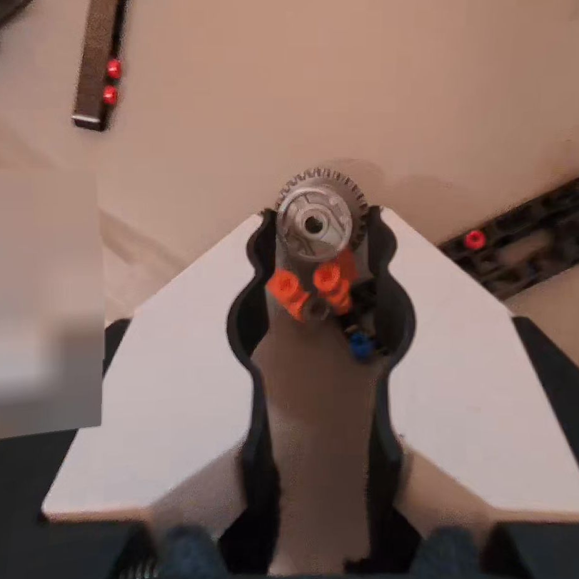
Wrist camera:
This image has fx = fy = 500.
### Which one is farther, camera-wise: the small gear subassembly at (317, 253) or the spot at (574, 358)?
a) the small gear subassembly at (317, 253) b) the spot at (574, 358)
b) the spot at (574, 358)

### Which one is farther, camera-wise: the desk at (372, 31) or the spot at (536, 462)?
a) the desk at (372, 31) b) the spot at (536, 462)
a) the desk at (372, 31)

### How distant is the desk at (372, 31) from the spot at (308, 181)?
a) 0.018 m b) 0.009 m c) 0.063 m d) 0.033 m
c) 0.063 m

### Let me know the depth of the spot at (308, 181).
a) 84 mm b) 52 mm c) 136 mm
c) 136 mm

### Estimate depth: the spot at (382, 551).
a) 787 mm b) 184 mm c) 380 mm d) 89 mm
b) 184 mm

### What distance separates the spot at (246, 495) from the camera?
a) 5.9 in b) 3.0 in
b) 3.0 in

